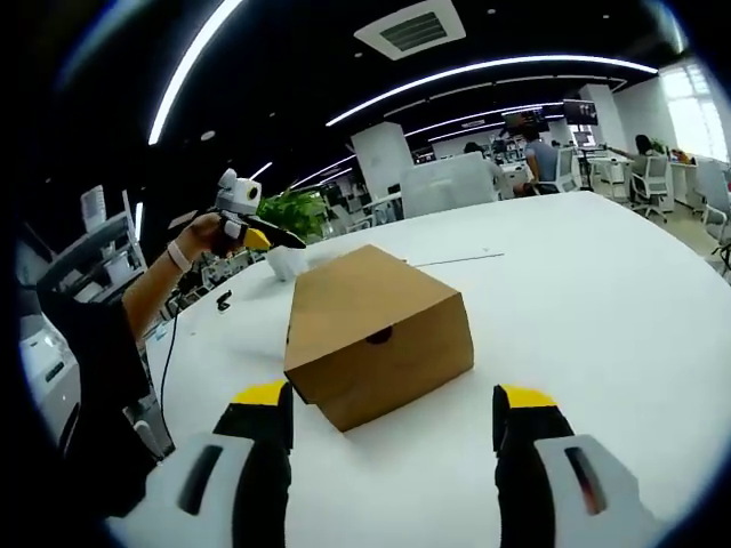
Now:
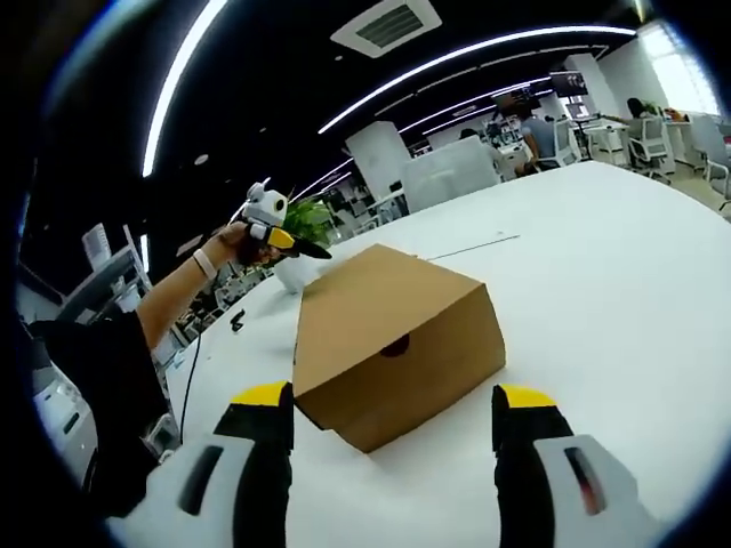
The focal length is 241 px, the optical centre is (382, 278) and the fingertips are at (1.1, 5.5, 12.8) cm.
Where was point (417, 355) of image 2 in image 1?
[398, 346]
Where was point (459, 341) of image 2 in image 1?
[433, 340]
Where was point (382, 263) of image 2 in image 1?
[371, 263]
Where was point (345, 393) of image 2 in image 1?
[331, 372]
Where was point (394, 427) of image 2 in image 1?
[369, 410]
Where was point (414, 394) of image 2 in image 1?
[390, 381]
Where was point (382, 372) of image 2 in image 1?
[363, 359]
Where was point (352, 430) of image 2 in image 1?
[332, 408]
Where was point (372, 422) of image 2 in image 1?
[349, 404]
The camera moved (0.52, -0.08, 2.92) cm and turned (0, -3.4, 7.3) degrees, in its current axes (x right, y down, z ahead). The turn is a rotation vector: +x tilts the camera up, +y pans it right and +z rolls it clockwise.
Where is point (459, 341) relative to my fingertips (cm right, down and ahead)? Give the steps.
Same point in image 1: (433, 340)
Lens distortion: small
Corrected for the turn = (433, 340) rotated by (0, 3.4, -7.3) degrees = (456, 333)
Shift in y = 333 - 341 = -8 px, too small to triangulate
Depth ≈ 17.0 cm
Right of the camera ≈ 5.8 cm
Down from the camera ≈ 4.8 cm
From the fingertips = (right, down, depth) - fingertips = (5.8, 4.8, 17.0) - (1.1, 5.5, 12.8) = (4.7, -0.7, 4.2) cm
Would the fingertips close on that exact spot? no
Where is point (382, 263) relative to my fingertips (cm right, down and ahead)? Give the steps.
Same point in image 1: (371, 263)
Lens distortion: small
Corrected for the turn = (371, 263) rotated by (0, 3.4, -7.3) degrees = (383, 264)
Shift in x = 383 - 382 = 1 px, too small to triangulate
Depth ≈ 32.7 cm
Right of the camera = (x - centre x) * depth / focal length = (382 - 382) * 32.7 / 241 = 0.0 cm
Down from the camera = (y - centre y) * depth / focal length = (263 - 278) * 32.7 / 241 = -2.0 cm
From the fingertips = (right, down, depth) - fingertips = (0.0, -2.0, 32.7) - (1.1, 5.5, 12.8) = (-1.1, -7.5, 19.9) cm
Would the fingertips close on that exact spot? no
